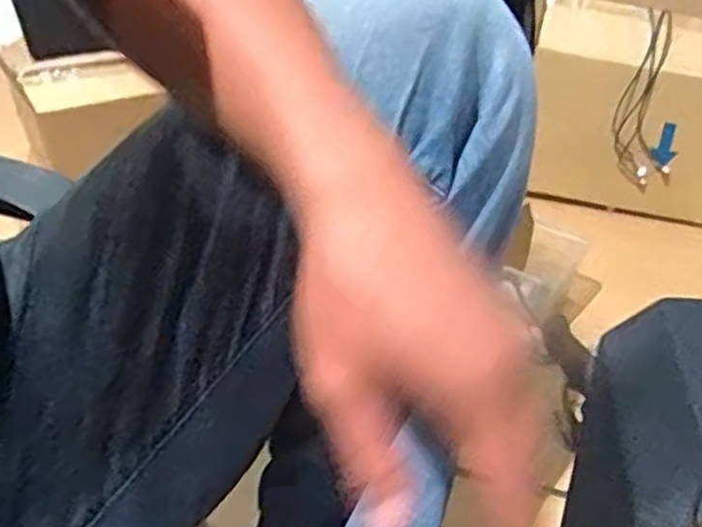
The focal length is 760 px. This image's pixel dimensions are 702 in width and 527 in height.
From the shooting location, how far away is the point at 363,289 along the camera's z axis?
27.5 centimetres

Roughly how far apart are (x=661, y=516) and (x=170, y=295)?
0.271 metres

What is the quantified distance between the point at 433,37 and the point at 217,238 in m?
0.159

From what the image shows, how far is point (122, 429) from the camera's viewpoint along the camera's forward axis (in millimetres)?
400

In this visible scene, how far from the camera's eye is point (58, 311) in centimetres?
42.5

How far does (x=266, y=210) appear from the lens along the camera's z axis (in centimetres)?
41.4

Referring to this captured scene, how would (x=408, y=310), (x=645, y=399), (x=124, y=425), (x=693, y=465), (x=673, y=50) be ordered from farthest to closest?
(x=673, y=50) > (x=124, y=425) > (x=645, y=399) > (x=693, y=465) > (x=408, y=310)

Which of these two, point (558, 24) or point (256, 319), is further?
point (558, 24)

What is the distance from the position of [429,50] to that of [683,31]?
73.4cm

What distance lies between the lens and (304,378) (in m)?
0.284

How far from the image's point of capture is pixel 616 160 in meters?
1.044

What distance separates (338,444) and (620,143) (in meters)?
0.873

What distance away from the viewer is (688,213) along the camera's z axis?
104.2 centimetres

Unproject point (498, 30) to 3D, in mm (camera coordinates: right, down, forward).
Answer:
(89, -136, 452)

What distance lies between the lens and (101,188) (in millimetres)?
459

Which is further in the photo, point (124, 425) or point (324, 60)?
point (124, 425)

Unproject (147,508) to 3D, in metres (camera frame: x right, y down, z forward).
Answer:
(-0.105, 0.131, 0.415)

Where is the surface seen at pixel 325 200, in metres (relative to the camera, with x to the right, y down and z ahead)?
(-0.008, -0.022, 0.288)

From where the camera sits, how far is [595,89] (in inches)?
40.29

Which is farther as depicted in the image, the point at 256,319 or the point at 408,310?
the point at 256,319

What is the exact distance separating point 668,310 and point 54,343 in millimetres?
324

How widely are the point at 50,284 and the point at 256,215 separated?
11.4 centimetres

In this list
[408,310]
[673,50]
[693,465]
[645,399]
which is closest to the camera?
[408,310]
